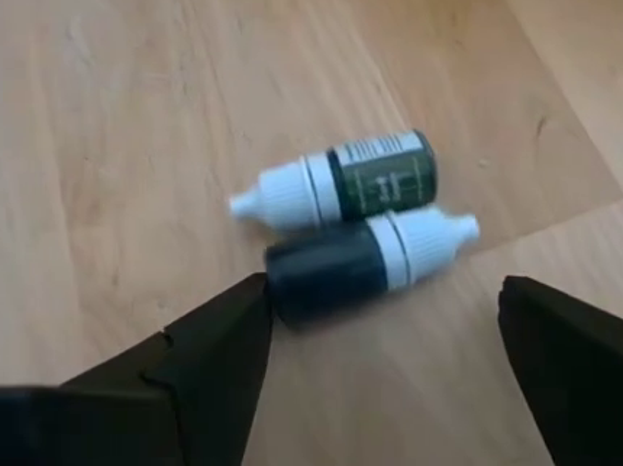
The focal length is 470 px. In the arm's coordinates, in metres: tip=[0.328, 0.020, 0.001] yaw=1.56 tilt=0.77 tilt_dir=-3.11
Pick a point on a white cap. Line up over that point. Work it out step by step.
White cap: at (420, 236)
Where the gripper would land: (383, 290)
Offset right in the picture: about 0.008 m
Offset up in the picture: about 0.010 m
Picture right, in the arm's axes = (cos(yaw), sin(yaw)) = (cos(1.56), sin(1.56)) = (0.011, 1.000)
Picture up, in the arm's axes = (-sin(yaw), cos(yaw)) = (-1.000, 0.011)
Move = offset right * picture right + offset up * picture up = 0.008 * (0.011, 1.000) + 0.010 * (-1.000, 0.011) = (-0.010, 0.008) m
Goal = tip + move = (0.328, 0.020) + (-0.010, 0.008) = (0.318, 0.028) m
Distance to move = sqrt((-0.010)^2 + 0.008^2) = 0.013 m
Lined up already (within 0.02 m)? 0.013 < 0.02, so yes
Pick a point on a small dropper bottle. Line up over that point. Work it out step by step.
Small dropper bottle: at (360, 259)
Where the gripper would land: (383, 290)
Offset right in the picture: about -0.006 m
Offset up in the picture: about 0.004 m
Picture right, in the arm's axes = (cos(yaw), sin(yaw)) = (cos(1.56), sin(1.56)) = (0.011, 1.000)
Picture up, in the arm's axes = (-sin(yaw), cos(yaw)) = (-1.000, 0.011)
Move = offset right * picture right + offset up * picture up = -0.006 * (0.011, 1.000) + 0.004 * (-1.000, 0.011) = (-0.004, -0.006) m
Goal = tip + move = (0.328, 0.020) + (-0.004, -0.006) = (0.324, 0.014) m
Distance to move = sqrt((-0.004)^2 + (-0.006)^2) = 0.007 m
Lined up already (within 0.02 m)? 0.007 < 0.02, so yes
